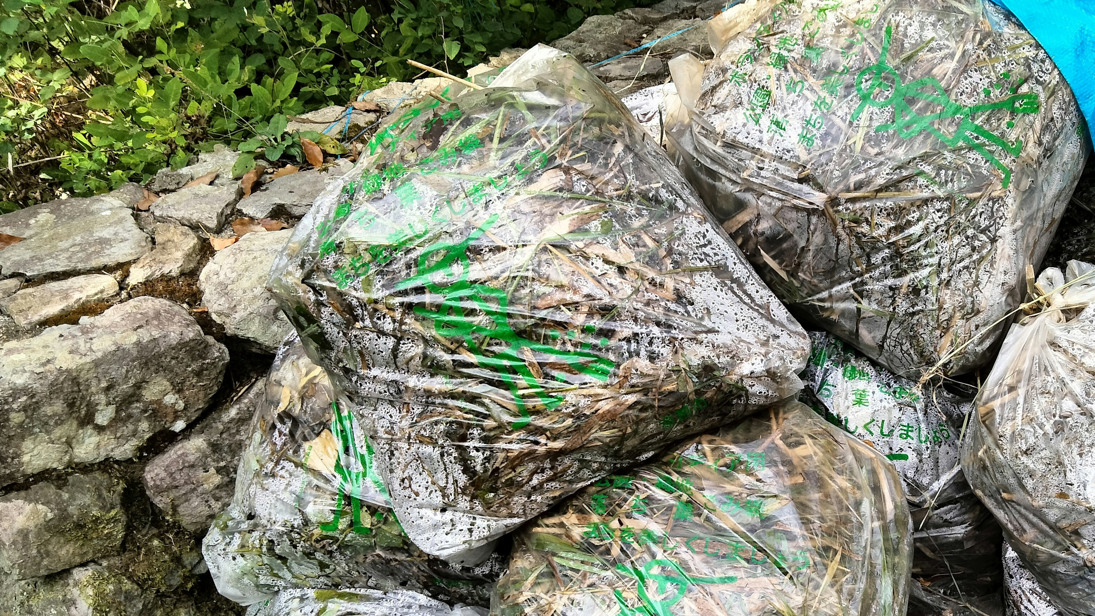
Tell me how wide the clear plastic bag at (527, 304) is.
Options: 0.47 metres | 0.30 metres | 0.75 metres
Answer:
0.47 metres
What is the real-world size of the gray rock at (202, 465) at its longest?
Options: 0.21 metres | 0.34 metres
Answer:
0.21 metres
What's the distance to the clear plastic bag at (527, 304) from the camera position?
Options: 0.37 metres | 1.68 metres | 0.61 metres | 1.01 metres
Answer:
1.01 metres
